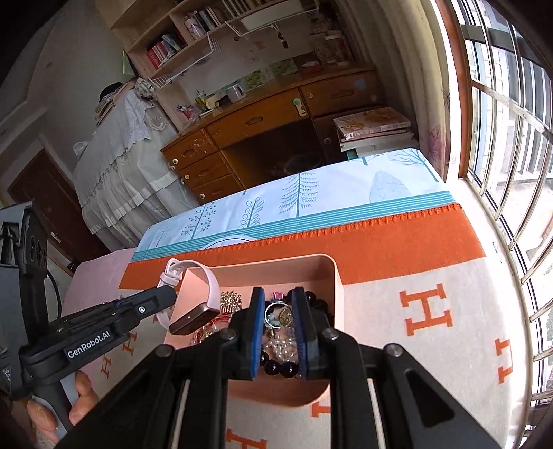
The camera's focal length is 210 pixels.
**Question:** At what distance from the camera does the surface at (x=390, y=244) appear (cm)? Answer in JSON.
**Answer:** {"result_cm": 20.4}

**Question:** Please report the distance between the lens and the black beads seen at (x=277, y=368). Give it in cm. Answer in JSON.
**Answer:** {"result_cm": 15.7}

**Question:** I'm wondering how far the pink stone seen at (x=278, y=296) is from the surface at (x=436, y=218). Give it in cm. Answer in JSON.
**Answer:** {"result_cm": 20.2}

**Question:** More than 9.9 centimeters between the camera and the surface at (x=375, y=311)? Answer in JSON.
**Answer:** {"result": true}

